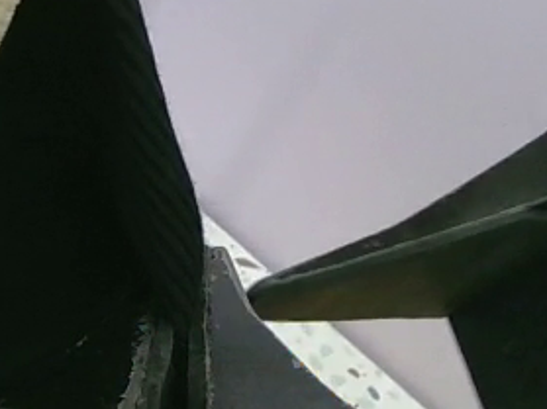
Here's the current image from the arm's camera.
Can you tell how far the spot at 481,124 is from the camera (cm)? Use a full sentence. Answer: The spot at 481,124 appears at a camera distance of 71.4 cm.
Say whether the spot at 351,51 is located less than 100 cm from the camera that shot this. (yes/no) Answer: yes
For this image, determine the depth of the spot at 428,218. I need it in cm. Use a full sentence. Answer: The spot at 428,218 lies at roughly 19.1 cm from the camera.
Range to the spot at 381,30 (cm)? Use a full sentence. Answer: From where the picture was taken, the spot at 381,30 is about 73.6 cm away.
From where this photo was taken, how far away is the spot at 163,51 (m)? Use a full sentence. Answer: The distance between the lens and the spot at 163,51 is 0.846 m.
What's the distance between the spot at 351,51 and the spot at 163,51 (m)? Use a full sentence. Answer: A straight line from the spot at 351,51 to the spot at 163,51 would be 0.223 m long.
